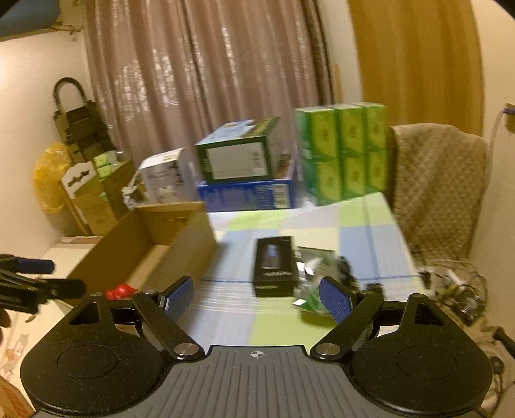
Q1. I'm wondering whether the black Flyco box at [274, 261] is less wide than 3 cm. Return a boolean.
A1. False

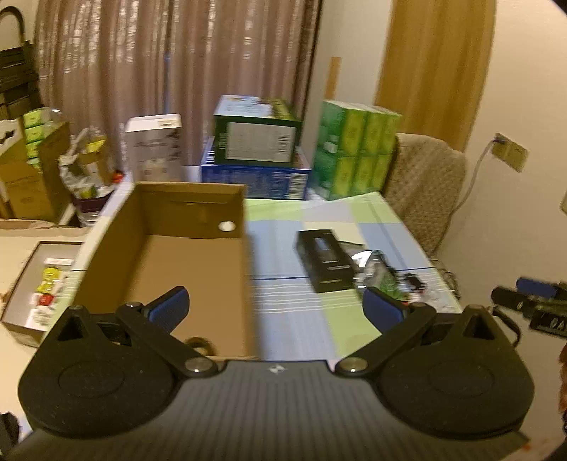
Q2. I'm wondering whether the black box at [329, 268] is less wide than 5.7 cm. Return a boolean.
A2. False

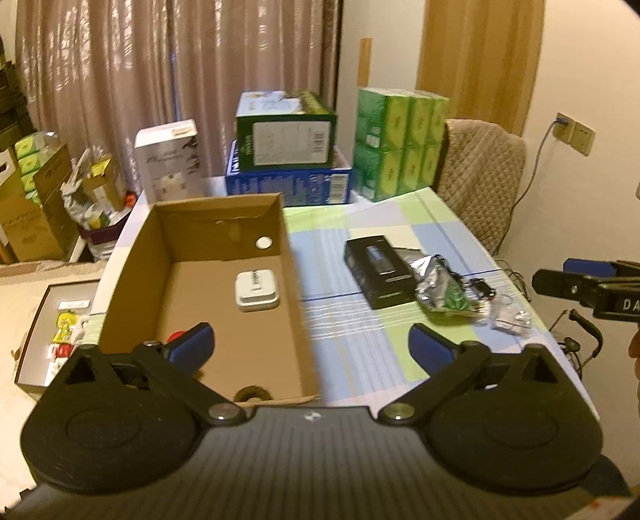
Q3. I'm wondering whether the white charger is less wide than 4 cm. Return a boolean.
A3. False

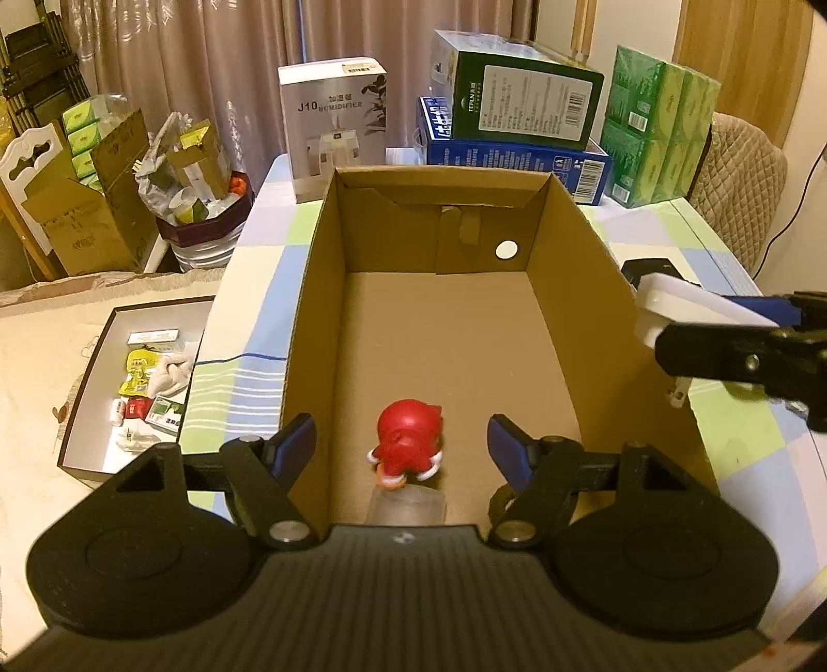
Q4. I'm wondering whether the red toy at [409, 428] is less wide than 8.3 cm. Return a boolean.
A4. True

